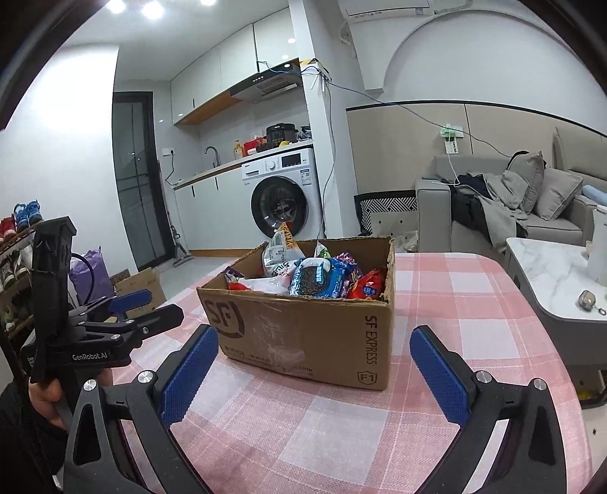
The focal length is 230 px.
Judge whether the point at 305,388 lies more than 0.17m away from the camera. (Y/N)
Y.

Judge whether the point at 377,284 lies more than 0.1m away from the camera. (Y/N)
Y.

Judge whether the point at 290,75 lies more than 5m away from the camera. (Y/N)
N.

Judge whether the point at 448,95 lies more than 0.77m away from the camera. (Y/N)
Y.

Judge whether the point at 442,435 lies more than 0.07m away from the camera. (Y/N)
Y.

